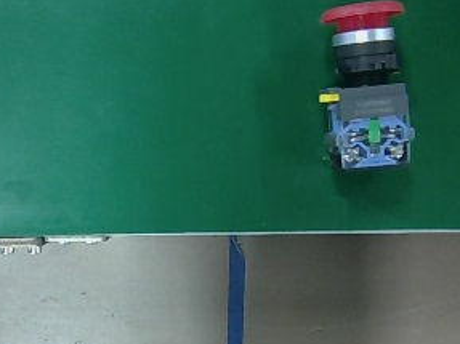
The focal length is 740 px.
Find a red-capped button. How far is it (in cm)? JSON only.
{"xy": [363, 15], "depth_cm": 36.4}
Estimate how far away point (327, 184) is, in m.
0.388
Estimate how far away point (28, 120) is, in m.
0.384
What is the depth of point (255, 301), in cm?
46.8
